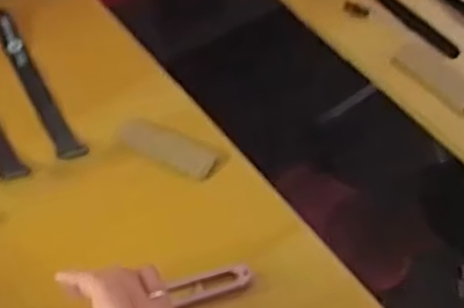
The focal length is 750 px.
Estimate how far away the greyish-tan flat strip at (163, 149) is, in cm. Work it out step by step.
Edges: (122, 126), (214, 169)
True size ≈ 8.5 cm
Size in the image = √((214 - 122)² + (169 - 126)²) = 102 px
Depth = focal length × true size / size in the image = 750 × 8.5 / 102 = 62.5 cm
